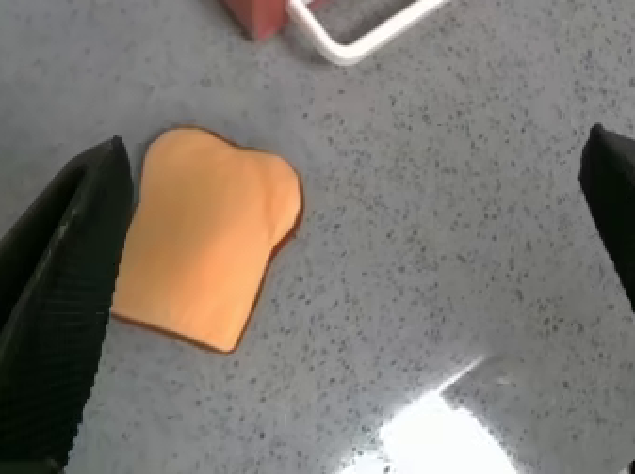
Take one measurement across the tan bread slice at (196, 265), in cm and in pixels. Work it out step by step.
Physical size ≈ 10.9 cm
Endpoints: (174, 334), (235, 148)
Size in pixels = √((235 − 174)² + (334 − 148)²) = 196 px
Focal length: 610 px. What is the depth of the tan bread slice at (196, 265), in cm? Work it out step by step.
Depth = focal length × physical size ÷ size in pixels = 610 × 10.9 ÷ 196 = 33.9 cm
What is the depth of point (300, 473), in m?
0.341
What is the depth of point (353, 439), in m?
0.348
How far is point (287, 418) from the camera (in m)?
0.347
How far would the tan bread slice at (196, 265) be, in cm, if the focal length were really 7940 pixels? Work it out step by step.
Depth = focal length × physical size ÷ size in pixels = 7940 × 10.9 ÷ 196 = 441.6 cm
